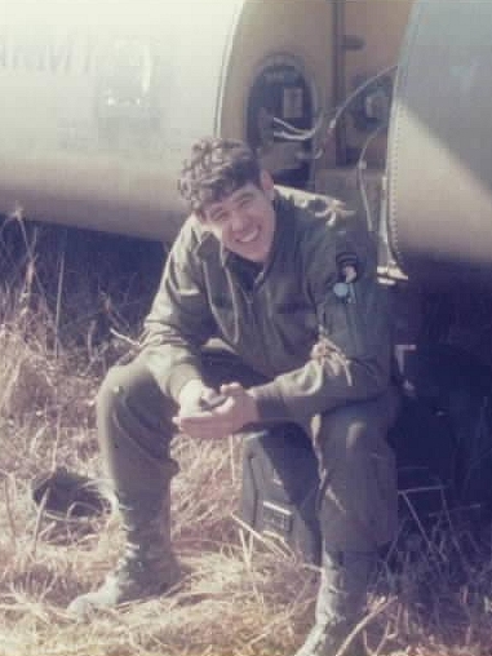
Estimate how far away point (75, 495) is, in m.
3.795
